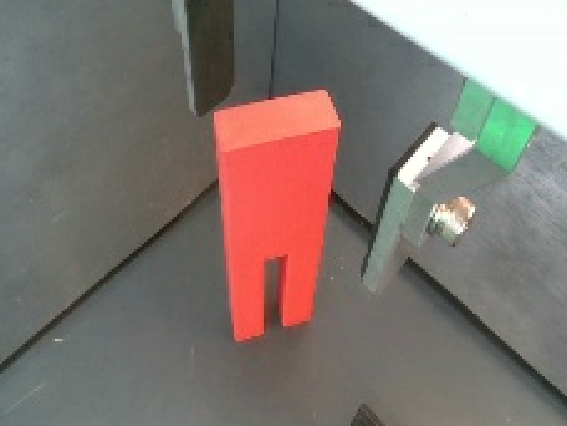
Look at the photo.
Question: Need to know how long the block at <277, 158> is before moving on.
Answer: 15.0 cm

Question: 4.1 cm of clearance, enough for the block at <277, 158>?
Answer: No

